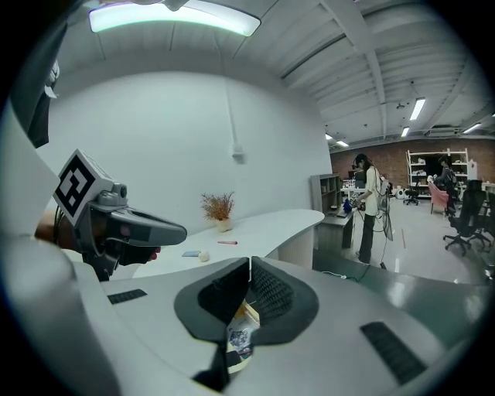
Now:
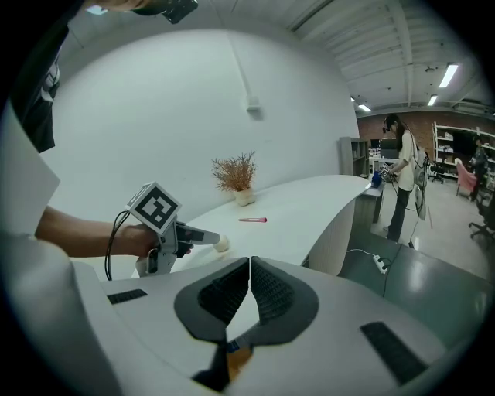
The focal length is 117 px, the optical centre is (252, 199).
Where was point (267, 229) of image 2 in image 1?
[239, 249]
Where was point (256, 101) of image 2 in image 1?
[240, 149]
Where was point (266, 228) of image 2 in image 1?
[237, 249]
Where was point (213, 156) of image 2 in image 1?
[202, 191]
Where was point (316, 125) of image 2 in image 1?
[289, 167]
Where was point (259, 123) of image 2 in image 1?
[242, 166]
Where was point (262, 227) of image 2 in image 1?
[234, 248]
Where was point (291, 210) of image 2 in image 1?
[255, 237]
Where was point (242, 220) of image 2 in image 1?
[220, 242]
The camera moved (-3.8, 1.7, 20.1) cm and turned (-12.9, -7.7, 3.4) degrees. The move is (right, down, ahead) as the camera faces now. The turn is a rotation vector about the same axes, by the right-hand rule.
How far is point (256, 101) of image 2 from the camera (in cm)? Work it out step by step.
Match in image 1: (240, 149)
Lens distortion: too large to triangulate
Depth ≈ 63.1 cm
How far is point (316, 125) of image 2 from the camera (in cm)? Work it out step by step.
Match in image 1: (289, 167)
Lens distortion: too large to triangulate
Depth ≈ 93.6 cm
